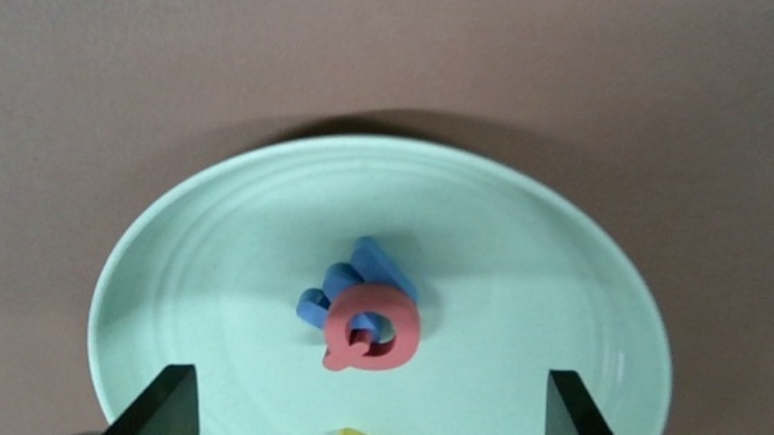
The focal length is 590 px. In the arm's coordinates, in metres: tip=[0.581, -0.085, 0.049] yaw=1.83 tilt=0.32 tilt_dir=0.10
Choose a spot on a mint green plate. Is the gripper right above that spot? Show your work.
Mint green plate: at (513, 307)
Going straight down, the gripper lands at: (385, 320)
Gap right in the picture ≈ 0.045 m
Gap up in the picture ≈ -0.006 m, after correcting for the viewing angle (in raw pixels, the point is above the landing spot)
Picture right, in the arm's axes = (cos(yaw), sin(yaw)) = (cos(1.83), sin(1.83)) = (-0.256, 0.967)
Picture up, in the arm's axes = (-sin(yaw), cos(yaw)) = (-0.967, -0.256)
Move = gap right × picture right + gap up × picture up = 0.045 × (-0.256, 0.967) + (-0.006) × (-0.967, -0.256) = (-0.006, 0.045) m
Goal = tip + move = (0.581, -0.085) + (-0.006, 0.045) = (0.575, -0.040) m
Distance to move = √((-0.006)² + 0.045²) = 0.045 m
Lined up (within 0.02 m)? 0.045 ≥ 0.02, so no
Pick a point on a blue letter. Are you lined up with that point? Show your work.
Blue letter: at (353, 280)
Going straight down, the gripper lands at: (385, 320)
Gap right in the picture ≈ -0.012 m
Gap up in the picture ≈ 0.010 m
Picture right, in the arm's axes = (cos(yaw), sin(yaw)) = (cos(1.83), sin(1.83)) = (-0.256, 0.967)
Picture up, in the arm's axes = (-sin(yaw), cos(yaw)) = (-0.967, -0.256)
Move = gap right × picture right + gap up × picture up = -0.012 × (-0.256, 0.967) + 0.010 × (-0.967, -0.256) = (-0.007, -0.014) m
Goal = tip + move = (0.581, -0.085) + (-0.007, -0.014) = (0.574, -0.099) m
Distance to move = √((-0.007)² + (-0.014)²) = 0.016 m
Lined up (within 0.02 m)? 0.016 < 0.02, so yes
